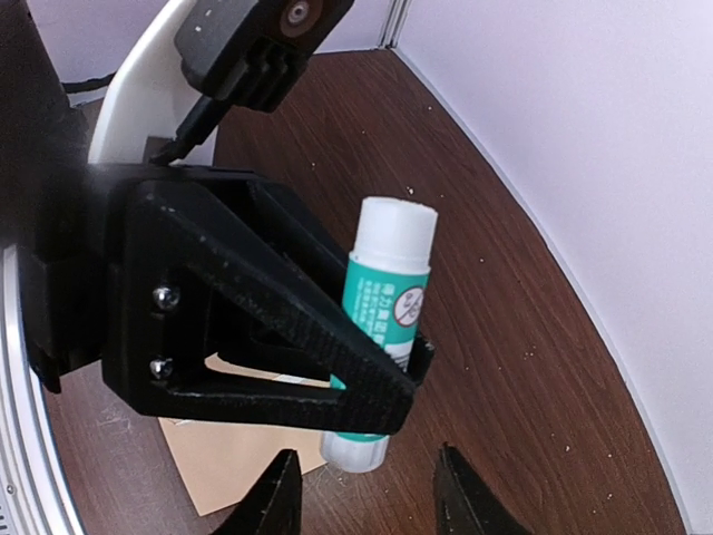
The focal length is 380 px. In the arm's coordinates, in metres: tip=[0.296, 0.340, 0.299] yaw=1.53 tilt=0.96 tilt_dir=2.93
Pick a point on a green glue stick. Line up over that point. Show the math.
Green glue stick: pixel (387, 323)
Going straight down, the gripper lands at: (367, 467)
Offset right in the image ~ -0.001 m
Offset up in the image ~ 0.033 m
Image right, in the arm's axes = (cos(yaw), sin(yaw)) = (cos(1.53), sin(1.53)) = (0.041, 0.999)
Image up, in the arm's axes = (-sin(yaw), cos(yaw)) = (-0.999, 0.041)
Move = offset right * image right + offset up * image up = -0.001 * (0.041, 0.999) + 0.033 * (-0.999, 0.041) = (-0.033, 0.000) m
New position = tip + move = (0.296, 0.340) + (-0.033, 0.000) = (0.263, 0.340) m
Distance to move = sqrt((-0.033)**2 + 0.000**2) = 0.033 m
Lined up already (within 0.02 m)? 0.033 >= 0.02, so no
